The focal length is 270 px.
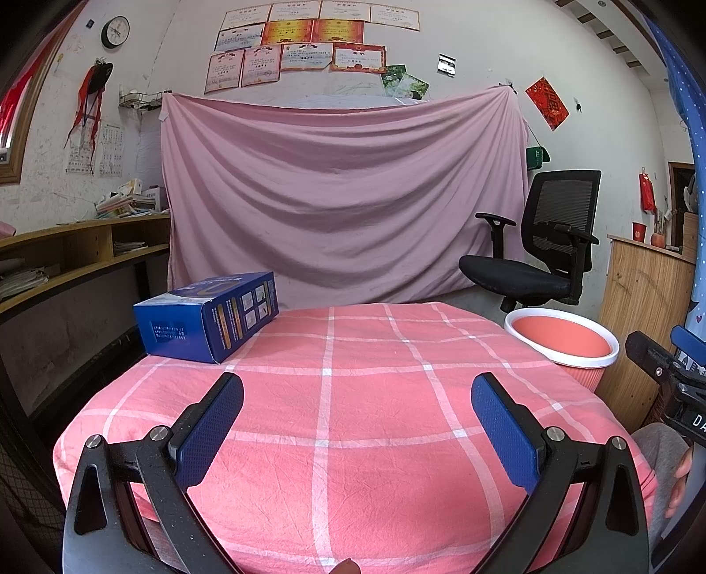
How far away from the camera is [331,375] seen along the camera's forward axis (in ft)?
0.886

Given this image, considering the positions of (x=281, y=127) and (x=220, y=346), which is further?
(x=281, y=127)

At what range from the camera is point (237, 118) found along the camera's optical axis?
37.60 inches

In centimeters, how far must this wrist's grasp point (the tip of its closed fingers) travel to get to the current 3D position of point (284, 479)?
9.5

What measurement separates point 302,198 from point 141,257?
0.726 m

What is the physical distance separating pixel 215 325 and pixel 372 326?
0.249 metres

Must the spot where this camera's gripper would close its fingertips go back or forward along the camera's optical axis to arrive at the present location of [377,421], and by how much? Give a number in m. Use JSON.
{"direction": "forward", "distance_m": 0.076}

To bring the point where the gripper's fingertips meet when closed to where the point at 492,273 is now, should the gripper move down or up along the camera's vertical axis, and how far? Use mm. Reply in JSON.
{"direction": "up", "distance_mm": 122}

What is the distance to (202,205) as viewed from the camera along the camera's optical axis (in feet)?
3.397

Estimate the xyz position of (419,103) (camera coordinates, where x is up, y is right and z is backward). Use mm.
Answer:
(981, 330, -1079)

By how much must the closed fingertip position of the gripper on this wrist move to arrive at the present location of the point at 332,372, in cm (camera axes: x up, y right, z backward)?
(-4.3, -2.3, -14.4)

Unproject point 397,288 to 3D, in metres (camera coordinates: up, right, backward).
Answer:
(0.043, 0.202, -1.255)

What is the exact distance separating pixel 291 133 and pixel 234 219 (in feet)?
1.503

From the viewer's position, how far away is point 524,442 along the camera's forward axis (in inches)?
2.36

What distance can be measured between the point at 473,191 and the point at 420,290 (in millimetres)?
570

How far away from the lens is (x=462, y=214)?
3.928 feet

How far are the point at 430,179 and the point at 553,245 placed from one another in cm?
66.2

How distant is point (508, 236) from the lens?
3.973ft

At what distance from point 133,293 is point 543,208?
2139 mm

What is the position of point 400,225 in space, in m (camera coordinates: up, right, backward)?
(0.332, 0.213, -1.202)

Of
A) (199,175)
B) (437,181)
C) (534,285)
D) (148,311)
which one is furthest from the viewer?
(437,181)

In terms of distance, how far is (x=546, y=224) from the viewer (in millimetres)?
1000

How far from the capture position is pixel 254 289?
1.217 ft

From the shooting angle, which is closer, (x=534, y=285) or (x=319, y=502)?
(x=319, y=502)

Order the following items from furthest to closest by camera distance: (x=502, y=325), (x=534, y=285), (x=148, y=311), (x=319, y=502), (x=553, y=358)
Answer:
(x=502, y=325) → (x=534, y=285) → (x=553, y=358) → (x=148, y=311) → (x=319, y=502)

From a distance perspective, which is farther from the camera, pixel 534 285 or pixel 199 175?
pixel 199 175

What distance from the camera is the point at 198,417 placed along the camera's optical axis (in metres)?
0.070
